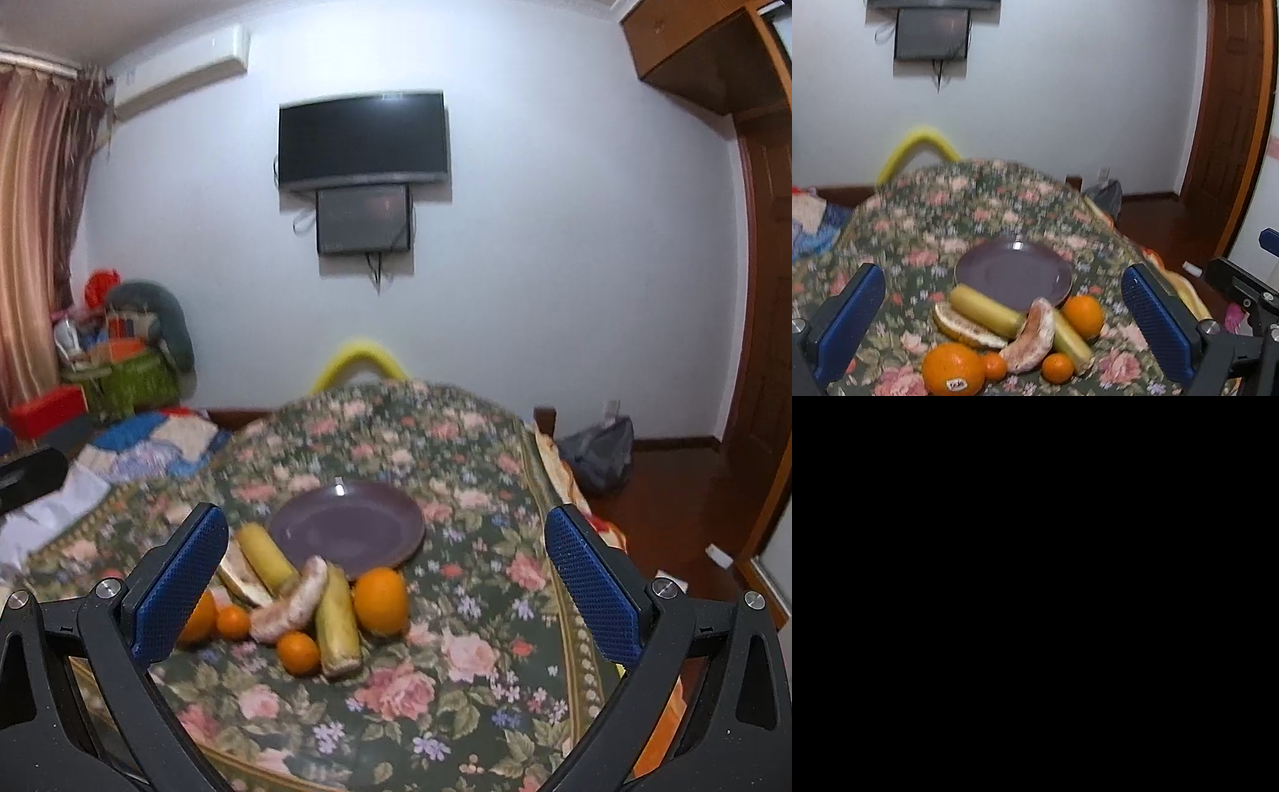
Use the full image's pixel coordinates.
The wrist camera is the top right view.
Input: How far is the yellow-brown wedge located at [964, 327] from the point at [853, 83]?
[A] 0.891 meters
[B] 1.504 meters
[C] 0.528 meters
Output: [B]
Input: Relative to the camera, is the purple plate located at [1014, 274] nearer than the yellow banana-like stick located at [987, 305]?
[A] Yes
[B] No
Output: [B]
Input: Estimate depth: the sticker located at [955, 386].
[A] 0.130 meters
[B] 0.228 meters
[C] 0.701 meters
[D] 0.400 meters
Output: [B]
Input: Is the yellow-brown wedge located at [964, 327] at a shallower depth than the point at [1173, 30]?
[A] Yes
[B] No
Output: [A]
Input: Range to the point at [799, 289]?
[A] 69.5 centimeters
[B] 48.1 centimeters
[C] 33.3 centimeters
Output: [C]
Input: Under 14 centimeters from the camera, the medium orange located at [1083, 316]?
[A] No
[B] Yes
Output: [A]
